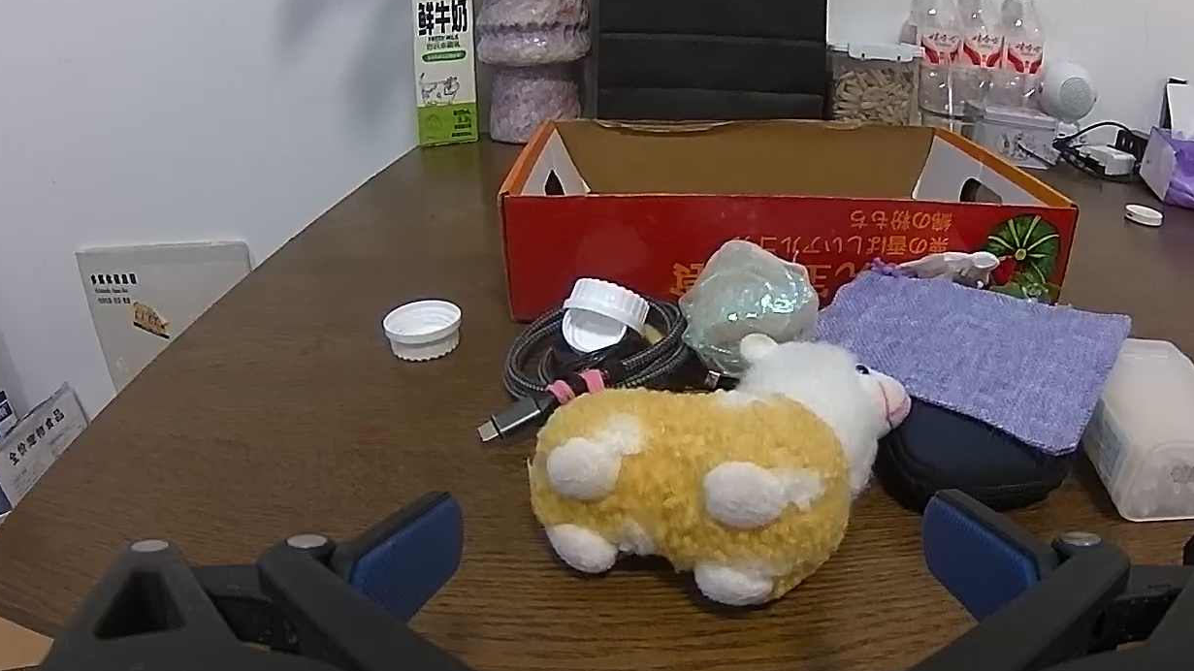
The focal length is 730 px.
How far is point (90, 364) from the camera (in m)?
1.05
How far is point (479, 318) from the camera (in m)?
0.40
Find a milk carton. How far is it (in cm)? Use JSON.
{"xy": [446, 58], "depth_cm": 77.7}
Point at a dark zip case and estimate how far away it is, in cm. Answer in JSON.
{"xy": [973, 470], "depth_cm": 24.6}
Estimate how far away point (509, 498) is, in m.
0.26
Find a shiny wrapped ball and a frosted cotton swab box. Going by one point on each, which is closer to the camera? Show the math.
Shiny wrapped ball: pixel (750, 305), depth ≈ 30.3 cm
Frosted cotton swab box: pixel (1167, 431), depth ≈ 23.8 cm
Depths: 23.8 < 30.3
Closer: frosted cotton swab box
